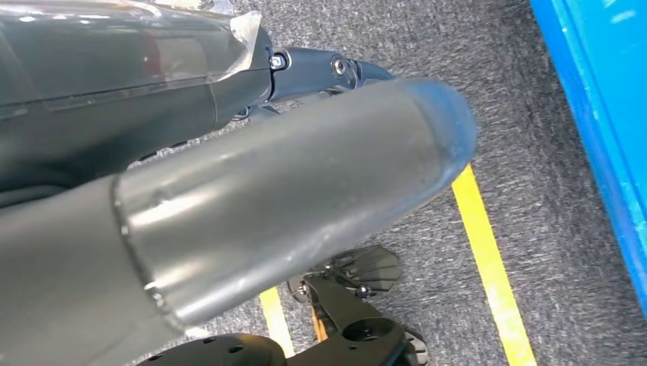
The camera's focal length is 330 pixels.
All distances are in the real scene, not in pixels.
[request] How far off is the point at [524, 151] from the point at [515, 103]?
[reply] 1.7 in
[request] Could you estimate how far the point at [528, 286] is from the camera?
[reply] 11.3 in
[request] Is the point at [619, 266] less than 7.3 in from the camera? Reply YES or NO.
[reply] NO
